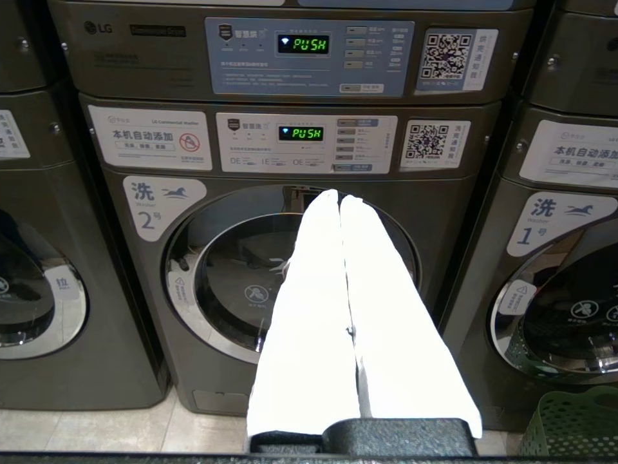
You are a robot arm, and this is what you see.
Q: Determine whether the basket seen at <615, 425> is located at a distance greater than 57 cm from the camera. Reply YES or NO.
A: YES
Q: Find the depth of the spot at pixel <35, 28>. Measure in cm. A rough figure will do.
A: Measured from the camera, the spot at pixel <35, 28> is 62 cm away.
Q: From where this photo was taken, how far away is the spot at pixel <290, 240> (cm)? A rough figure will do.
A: Measured from the camera, the spot at pixel <290, 240> is 83 cm away.
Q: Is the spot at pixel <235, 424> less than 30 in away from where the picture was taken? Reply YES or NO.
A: NO
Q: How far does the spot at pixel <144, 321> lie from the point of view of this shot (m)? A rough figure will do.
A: In camera coordinates, the spot at pixel <144, 321> has a depth of 1.09 m.
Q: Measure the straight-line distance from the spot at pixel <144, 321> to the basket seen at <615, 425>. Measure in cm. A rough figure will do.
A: From the spot at pixel <144, 321> to the basket seen at <615, 425> it is 121 cm.
